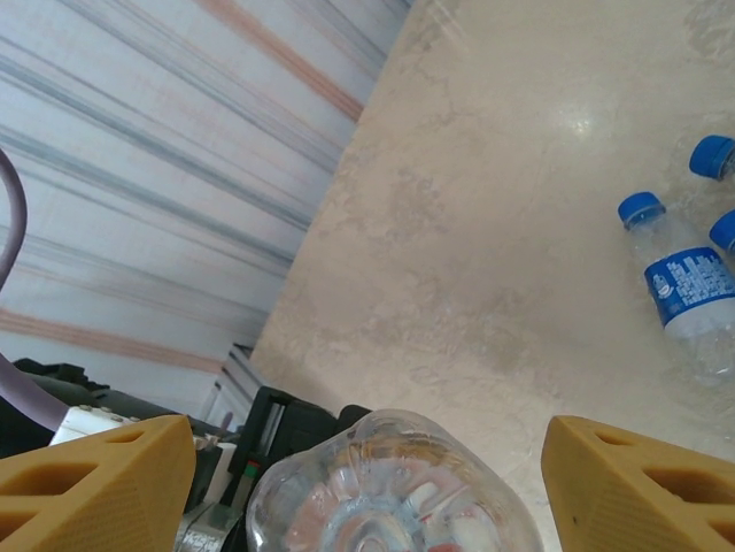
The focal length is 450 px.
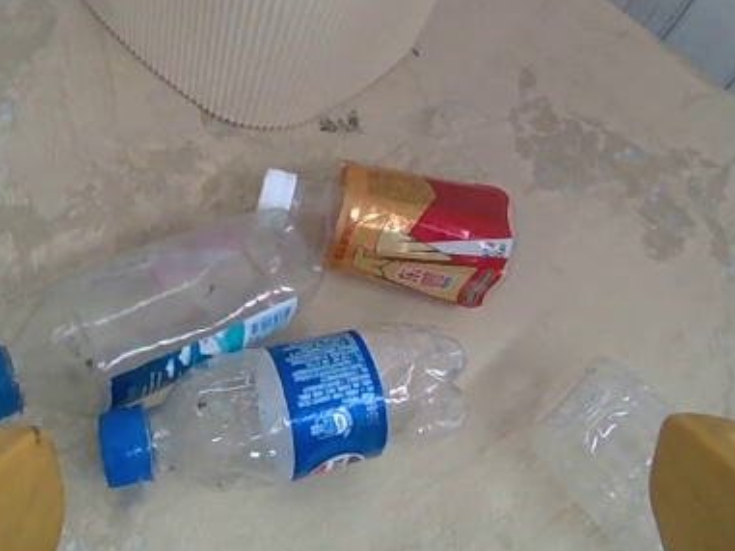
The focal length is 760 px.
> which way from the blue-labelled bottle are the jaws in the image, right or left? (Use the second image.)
Right.
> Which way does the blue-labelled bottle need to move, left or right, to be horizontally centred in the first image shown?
Left.
